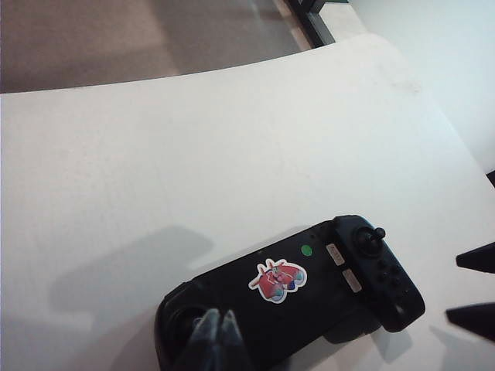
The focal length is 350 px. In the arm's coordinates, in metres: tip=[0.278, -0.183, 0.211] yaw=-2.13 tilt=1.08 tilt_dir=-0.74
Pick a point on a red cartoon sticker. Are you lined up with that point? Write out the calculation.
Red cartoon sticker: at (281, 277)
Where the gripper would land, going straight down: (152, 369)
Gap right in the picture ≈ 0.086 m
Gap up in the picture ≈ 0.067 m
Picture right, in the arm's axes = (cos(yaw), sin(yaw)) = (cos(-2.13), sin(-2.13)) = (-0.531, -0.848)
Picture up, in the arm's axes = (-sin(yaw), cos(yaw)) = (0.848, -0.531)
Move = gap right × picture right + gap up × picture up = 0.086 × (-0.531, -0.848) + 0.067 × (0.848, -0.531) = (0.011, -0.109) m
Target = tip + move = (0.278, -0.183) + (0.011, -0.109) = (0.289, -0.292) m
Distance to move = √(0.011² + (-0.109)²) = 0.110 m
Lined up (within 0.02 m)? 0.110 ≥ 0.02, so no
